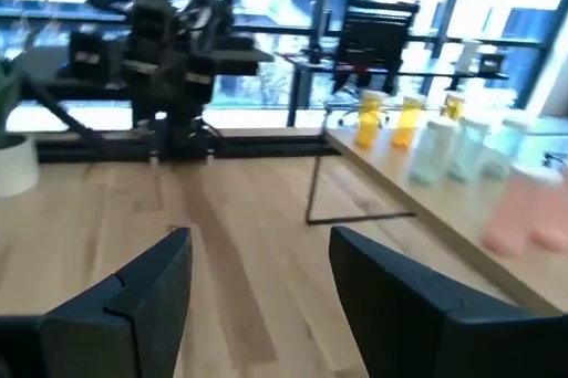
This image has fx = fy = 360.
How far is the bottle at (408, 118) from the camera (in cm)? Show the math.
Physical size ~ 6.2 cm
Endpoints: (400, 147), (415, 96)
Size in pixels = sqrt((415 - 400)**2 + (147 - 96)**2) = 53 px
Distance = focal length * physical size / size in pixels = 360 * 6.2 / 53 = 42.1 cm
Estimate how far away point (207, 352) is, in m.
0.332
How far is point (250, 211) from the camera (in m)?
0.555
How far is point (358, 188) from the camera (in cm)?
65.3
